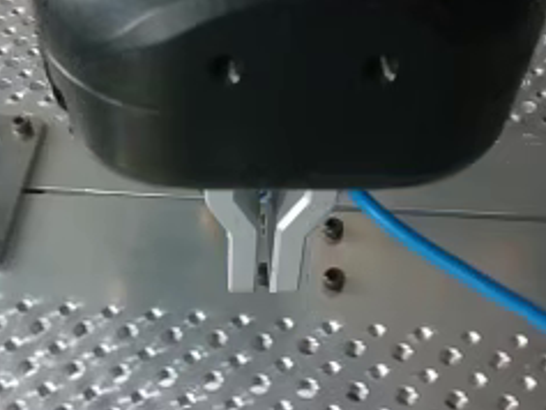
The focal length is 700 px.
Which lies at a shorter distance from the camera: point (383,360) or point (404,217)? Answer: point (383,360)
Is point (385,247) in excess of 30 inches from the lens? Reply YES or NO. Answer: NO
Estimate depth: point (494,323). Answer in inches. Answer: 12.5
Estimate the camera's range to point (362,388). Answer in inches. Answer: 11.6
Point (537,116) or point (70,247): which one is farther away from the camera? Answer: point (537,116)
